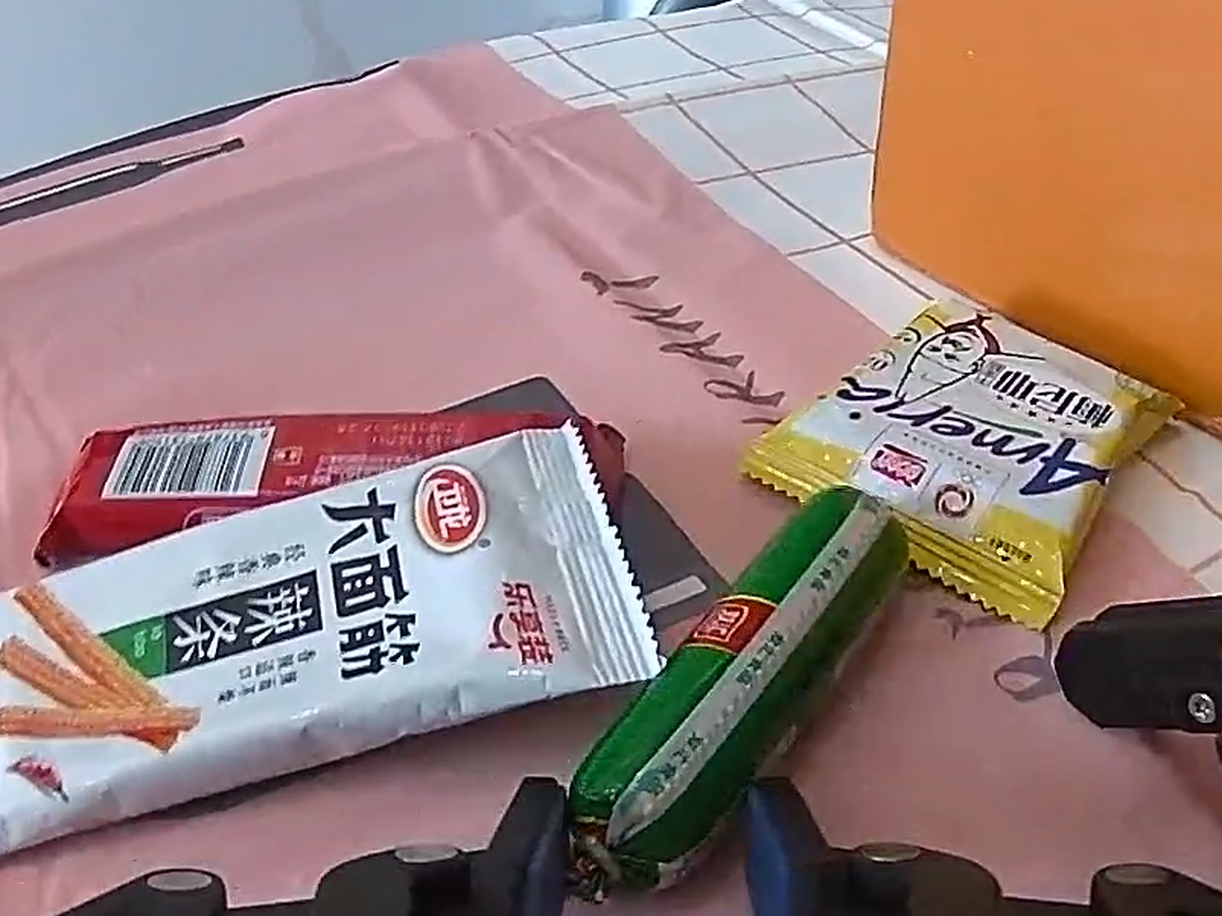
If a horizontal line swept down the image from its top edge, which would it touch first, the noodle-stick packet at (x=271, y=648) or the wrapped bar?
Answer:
the wrapped bar
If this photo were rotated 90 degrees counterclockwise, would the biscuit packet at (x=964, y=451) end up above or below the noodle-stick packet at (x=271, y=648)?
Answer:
above
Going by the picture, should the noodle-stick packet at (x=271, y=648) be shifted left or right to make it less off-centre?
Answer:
right
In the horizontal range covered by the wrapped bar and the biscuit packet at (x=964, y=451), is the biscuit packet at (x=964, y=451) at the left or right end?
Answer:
right
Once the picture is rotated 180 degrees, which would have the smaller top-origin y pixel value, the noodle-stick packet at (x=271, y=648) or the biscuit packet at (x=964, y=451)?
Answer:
the noodle-stick packet
